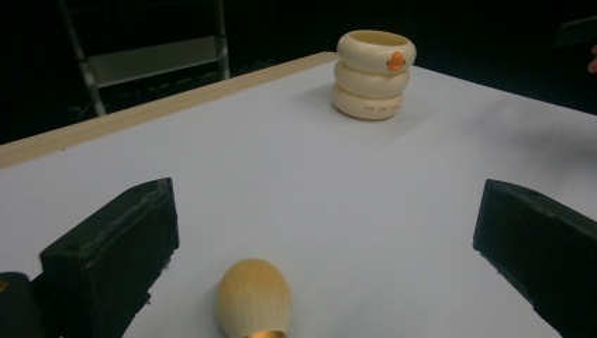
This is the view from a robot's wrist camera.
For the cup @ 376,52 to get to the brush @ 254,300, it must be dragged across the image to the left.
In image terms, the vertical direction the cup @ 376,52 must move to reach the brush @ 254,300 is down.
toward the cup @ 376,52, the camera-relative depth direction for the brush @ 254,300: farther
